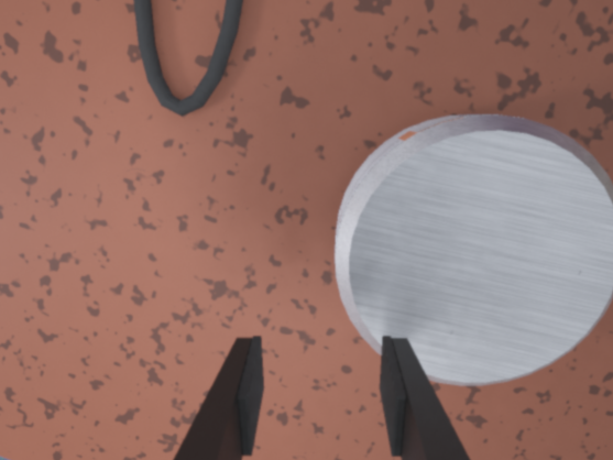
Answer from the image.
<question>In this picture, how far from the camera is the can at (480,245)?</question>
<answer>12.0 cm</answer>
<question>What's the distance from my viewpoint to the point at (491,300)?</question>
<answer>12.4 cm</answer>
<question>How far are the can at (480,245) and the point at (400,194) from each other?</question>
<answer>2.8 cm</answer>
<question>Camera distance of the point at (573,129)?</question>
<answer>14.2 cm</answer>
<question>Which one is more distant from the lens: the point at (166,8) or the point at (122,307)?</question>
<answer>the point at (122,307)</answer>
